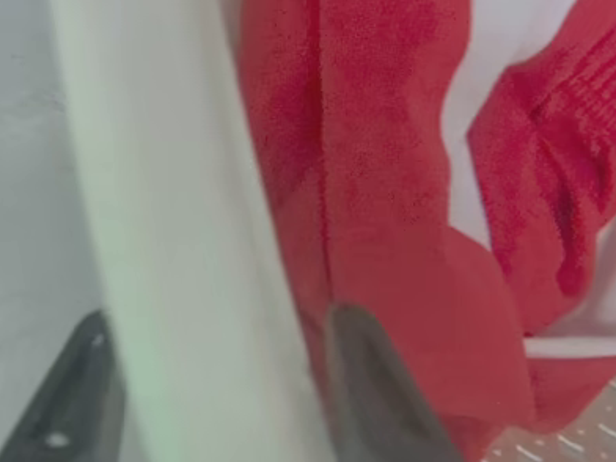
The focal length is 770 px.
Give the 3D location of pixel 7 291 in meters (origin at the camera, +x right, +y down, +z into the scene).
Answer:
(-0.091, 0.018, 0.227)

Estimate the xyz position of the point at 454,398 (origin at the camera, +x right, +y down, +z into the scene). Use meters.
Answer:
(0.034, 0.039, 0.182)

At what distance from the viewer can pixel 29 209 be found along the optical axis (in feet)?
0.735

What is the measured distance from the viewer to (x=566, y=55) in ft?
0.591

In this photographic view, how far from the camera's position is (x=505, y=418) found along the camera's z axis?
187 mm

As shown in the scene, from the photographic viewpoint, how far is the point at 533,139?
0.193m

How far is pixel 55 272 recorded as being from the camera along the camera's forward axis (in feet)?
0.750

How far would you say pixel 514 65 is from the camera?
0.185 metres

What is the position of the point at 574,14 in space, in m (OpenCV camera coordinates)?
(0.057, -0.047, 0.175)

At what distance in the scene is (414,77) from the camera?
0.554ft

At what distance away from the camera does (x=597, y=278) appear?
7.88 inches

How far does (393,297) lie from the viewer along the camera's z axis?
0.177 m
